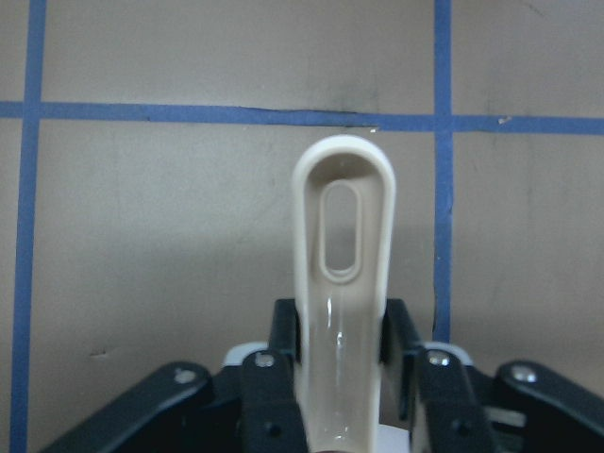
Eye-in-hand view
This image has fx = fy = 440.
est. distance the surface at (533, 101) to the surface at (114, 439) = 26.6 centimeters
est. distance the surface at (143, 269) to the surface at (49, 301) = 5.7 centimeters
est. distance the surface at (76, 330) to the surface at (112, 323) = 2.1 centimeters
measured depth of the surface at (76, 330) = 24.7 centimeters
